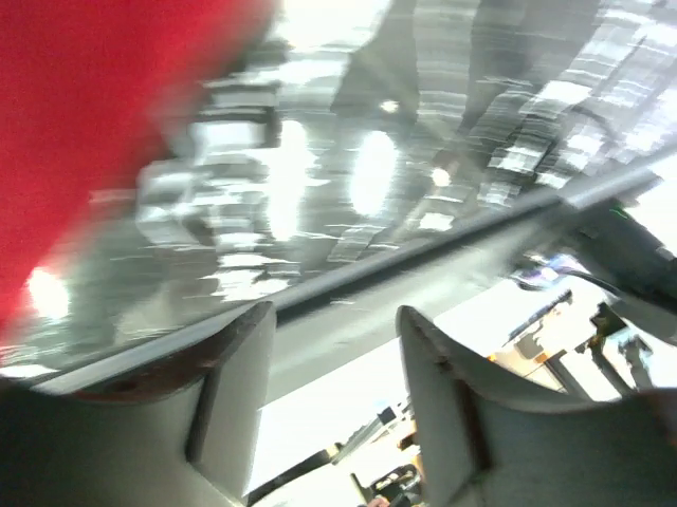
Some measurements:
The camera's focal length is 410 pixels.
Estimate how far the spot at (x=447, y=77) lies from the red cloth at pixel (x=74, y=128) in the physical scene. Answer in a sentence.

The vector from the red cloth at pixel (x=74, y=128) to the spot at (x=447, y=77) has a length of 11.4 cm.

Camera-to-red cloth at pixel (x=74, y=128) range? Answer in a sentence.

From the viewpoint of this photo, the red cloth at pixel (x=74, y=128) is 8.9 cm away.

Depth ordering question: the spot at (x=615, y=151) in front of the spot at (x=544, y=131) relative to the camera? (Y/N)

N

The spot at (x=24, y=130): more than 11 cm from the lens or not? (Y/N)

N

